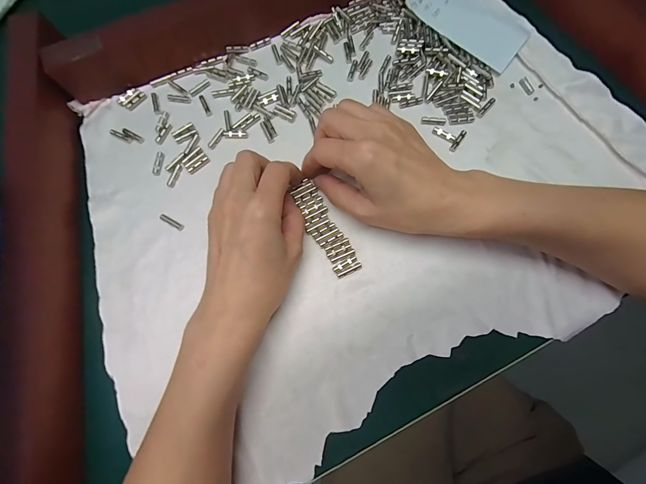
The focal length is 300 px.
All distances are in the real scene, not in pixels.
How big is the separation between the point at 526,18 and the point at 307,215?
273mm

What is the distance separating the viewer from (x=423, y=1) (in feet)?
0.890

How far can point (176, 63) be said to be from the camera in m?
0.278

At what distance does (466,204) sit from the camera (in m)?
0.192

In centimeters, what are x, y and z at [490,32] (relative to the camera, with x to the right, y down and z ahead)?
(15.1, -18.9, 27.2)

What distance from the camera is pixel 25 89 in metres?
0.244

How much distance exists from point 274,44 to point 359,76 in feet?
0.283

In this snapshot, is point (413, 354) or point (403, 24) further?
point (403, 24)

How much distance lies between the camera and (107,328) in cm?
22.8

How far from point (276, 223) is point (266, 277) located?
0.114 feet

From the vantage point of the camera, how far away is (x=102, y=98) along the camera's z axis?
0.900ft

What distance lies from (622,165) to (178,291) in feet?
1.197

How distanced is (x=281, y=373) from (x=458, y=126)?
0.798ft

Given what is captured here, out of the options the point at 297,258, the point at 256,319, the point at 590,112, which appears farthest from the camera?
the point at 590,112

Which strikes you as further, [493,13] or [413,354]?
[493,13]

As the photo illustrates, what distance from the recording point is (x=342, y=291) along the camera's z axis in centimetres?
22.7

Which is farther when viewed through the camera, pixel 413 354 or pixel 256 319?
pixel 413 354

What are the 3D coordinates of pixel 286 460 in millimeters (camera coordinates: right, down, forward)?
(-24, 144, 199)

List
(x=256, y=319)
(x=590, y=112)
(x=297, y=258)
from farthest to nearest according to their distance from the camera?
(x=590, y=112)
(x=297, y=258)
(x=256, y=319)

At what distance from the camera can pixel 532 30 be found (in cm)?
27.1

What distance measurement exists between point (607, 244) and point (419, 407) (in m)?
0.158

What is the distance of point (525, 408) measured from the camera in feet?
1.168

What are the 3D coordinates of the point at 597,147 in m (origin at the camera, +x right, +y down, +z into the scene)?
(0.224, -0.078, 0.246)
